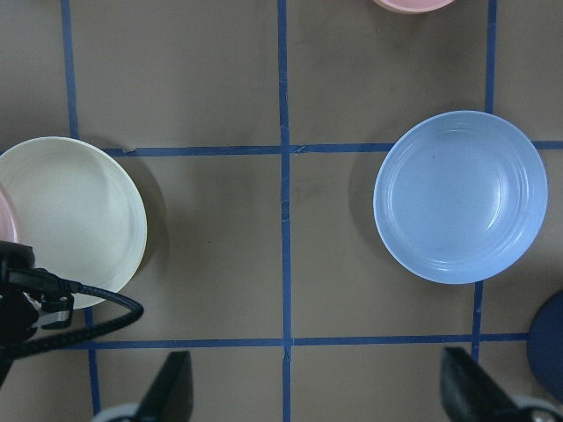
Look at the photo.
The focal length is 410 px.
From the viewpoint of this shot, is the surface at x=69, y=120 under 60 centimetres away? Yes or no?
Yes
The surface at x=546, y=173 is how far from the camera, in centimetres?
48.9
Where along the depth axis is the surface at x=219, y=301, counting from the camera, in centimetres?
51.0
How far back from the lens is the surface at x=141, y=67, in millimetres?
472
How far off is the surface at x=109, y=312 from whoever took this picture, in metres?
0.512
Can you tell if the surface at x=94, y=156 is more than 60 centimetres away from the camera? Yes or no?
No
